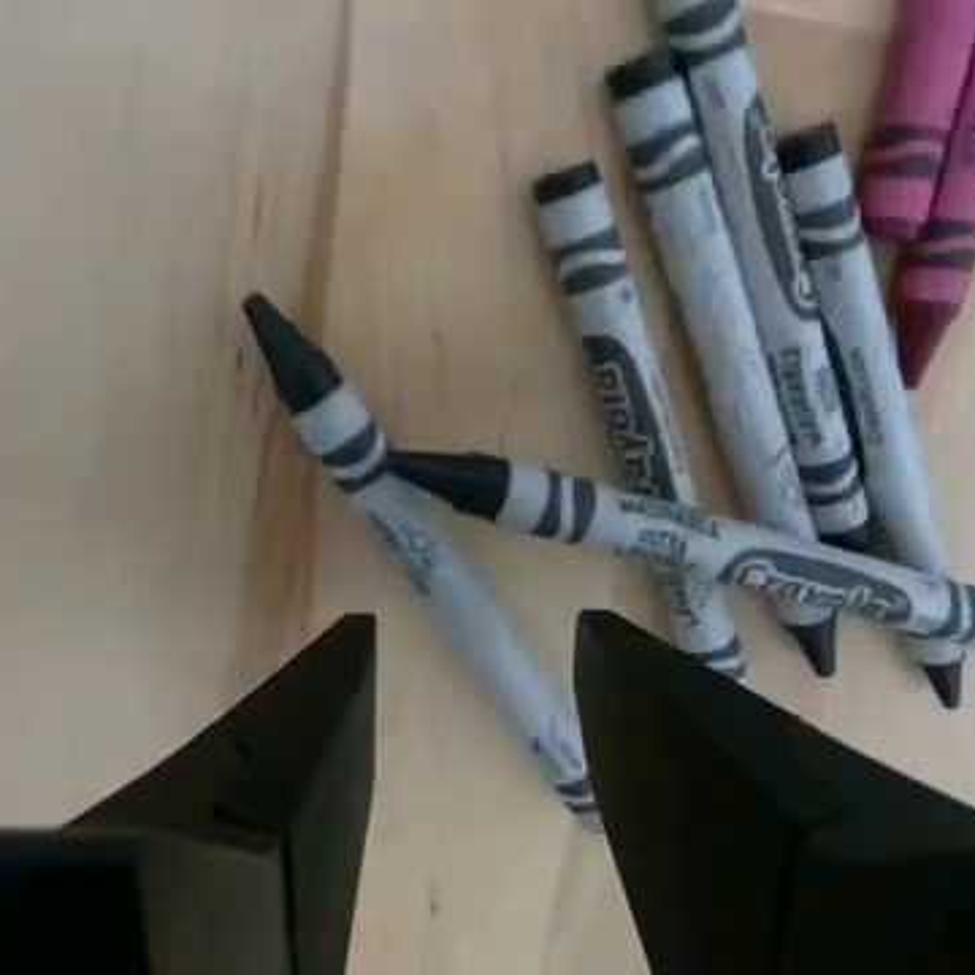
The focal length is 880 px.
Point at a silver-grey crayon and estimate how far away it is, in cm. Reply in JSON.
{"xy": [654, 106], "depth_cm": 10.2}
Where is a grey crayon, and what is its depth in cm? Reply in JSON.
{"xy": [738, 104], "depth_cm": 10.3}
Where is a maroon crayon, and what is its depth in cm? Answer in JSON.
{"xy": [930, 55], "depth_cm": 10.7}
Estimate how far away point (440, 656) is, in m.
0.124
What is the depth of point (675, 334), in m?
0.114
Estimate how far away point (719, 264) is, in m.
0.108
